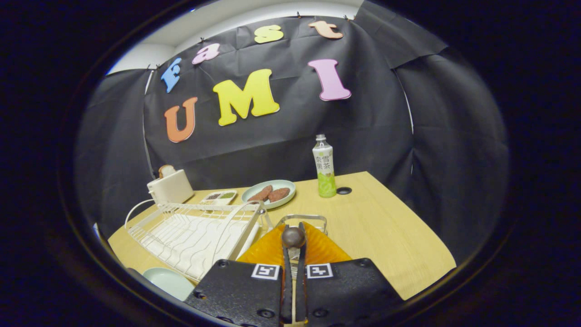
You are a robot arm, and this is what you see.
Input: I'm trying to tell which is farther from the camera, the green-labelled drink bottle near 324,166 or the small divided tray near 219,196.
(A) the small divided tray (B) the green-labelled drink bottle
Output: (A) the small divided tray
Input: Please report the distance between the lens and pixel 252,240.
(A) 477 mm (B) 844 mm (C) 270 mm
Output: (C) 270 mm
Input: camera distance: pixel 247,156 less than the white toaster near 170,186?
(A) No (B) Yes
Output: (A) No
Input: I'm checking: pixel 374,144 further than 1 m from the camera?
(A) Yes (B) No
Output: (B) No
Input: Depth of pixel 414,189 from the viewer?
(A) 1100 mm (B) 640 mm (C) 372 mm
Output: (B) 640 mm
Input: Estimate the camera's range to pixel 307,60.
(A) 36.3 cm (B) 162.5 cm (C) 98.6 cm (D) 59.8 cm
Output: (D) 59.8 cm
